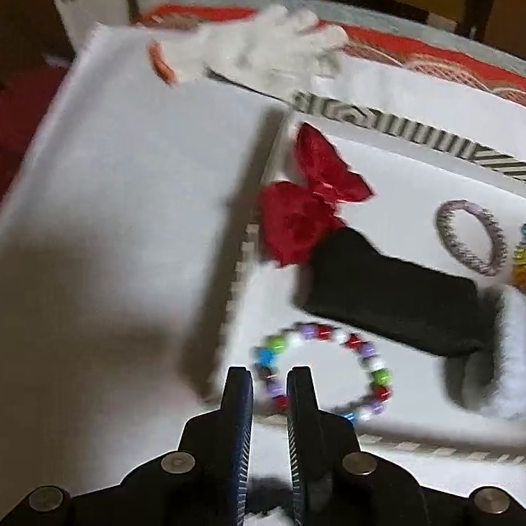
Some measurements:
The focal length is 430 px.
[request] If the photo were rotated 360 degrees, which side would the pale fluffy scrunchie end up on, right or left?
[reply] right
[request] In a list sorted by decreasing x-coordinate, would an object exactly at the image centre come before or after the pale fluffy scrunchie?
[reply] after
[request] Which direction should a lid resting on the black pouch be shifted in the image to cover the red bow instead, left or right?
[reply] left
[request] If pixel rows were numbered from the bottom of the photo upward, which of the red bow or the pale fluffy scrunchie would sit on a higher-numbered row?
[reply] the red bow
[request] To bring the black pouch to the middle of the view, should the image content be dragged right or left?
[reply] left
